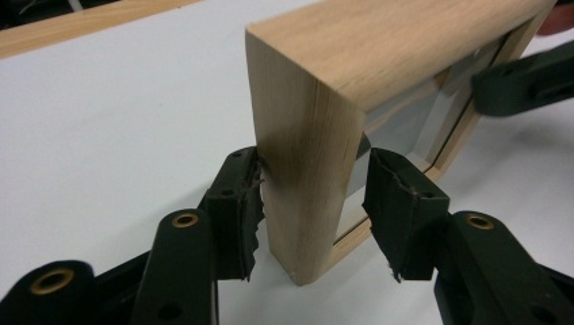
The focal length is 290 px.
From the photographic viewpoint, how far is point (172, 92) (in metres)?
0.235

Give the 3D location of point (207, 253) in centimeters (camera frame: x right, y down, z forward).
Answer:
(-1.6, 1.9, 6.0)

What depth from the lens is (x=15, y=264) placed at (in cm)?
15.1

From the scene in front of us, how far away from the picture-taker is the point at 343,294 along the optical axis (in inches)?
5.84

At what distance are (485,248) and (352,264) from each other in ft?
0.343

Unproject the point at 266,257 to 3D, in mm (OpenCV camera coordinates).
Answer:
(-11, 51, 158)

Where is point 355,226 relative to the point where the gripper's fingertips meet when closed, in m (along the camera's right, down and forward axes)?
(0.025, 0.025, 0.036)

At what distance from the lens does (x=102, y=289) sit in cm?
6.2

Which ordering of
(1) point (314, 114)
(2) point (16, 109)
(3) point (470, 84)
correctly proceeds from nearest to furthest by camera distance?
(1) point (314, 114) < (3) point (470, 84) < (2) point (16, 109)

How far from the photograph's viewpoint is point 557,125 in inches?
9.02

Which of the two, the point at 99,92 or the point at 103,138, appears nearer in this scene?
the point at 103,138

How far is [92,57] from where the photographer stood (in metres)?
0.260

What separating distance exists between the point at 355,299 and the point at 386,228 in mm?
79

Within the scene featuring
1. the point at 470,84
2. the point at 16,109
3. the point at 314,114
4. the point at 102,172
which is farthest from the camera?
the point at 16,109

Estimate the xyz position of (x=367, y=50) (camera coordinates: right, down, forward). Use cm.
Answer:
(1.8, -2.5, 6.6)

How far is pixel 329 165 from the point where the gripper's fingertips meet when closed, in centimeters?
4.1

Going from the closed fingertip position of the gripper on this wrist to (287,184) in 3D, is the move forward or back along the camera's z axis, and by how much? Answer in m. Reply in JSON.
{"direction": "back", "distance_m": 0.025}

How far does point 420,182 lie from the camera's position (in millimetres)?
77

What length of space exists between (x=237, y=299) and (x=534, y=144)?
235mm

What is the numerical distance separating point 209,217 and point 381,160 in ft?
0.174

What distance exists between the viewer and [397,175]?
81mm

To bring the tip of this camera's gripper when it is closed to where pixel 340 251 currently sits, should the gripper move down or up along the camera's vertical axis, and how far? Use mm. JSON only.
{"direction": "down", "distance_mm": 38}

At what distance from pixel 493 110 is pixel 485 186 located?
0.090 m

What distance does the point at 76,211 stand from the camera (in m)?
0.170

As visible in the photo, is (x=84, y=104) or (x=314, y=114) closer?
(x=314, y=114)

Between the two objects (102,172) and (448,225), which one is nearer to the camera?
(448,225)

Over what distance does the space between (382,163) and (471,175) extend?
0.473ft
